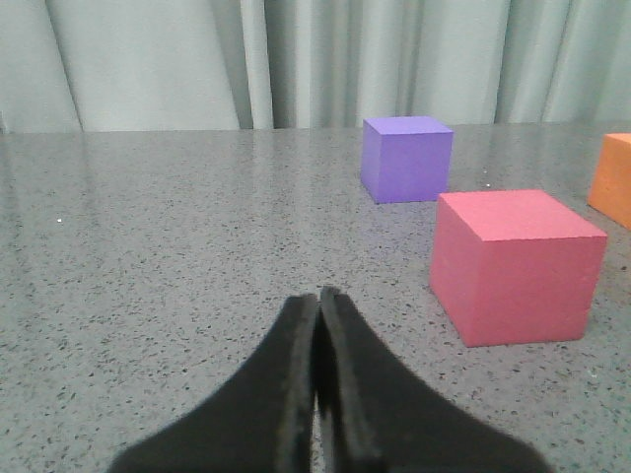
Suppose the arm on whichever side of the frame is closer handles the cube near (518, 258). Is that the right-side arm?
yes
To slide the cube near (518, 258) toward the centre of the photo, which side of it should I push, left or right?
right
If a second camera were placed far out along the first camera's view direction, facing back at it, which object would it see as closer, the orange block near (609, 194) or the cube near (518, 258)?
the orange block
